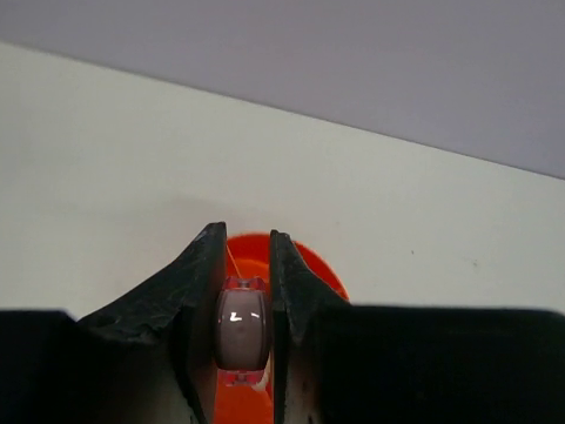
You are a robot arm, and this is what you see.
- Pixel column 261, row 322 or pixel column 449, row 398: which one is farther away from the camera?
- That's pixel column 261, row 322.
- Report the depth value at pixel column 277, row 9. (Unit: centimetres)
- The depth is 40.4 cm.
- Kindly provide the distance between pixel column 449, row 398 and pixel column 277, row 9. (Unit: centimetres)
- I get 41.9 cm.
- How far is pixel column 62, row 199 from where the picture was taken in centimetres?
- Somewhere near 42.6 cm.
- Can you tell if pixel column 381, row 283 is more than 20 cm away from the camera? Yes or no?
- yes
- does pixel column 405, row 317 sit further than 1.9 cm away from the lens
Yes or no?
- yes
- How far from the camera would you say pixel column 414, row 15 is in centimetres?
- Approximately 40.0 cm.
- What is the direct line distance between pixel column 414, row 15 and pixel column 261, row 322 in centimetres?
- Just about 36.8 cm.
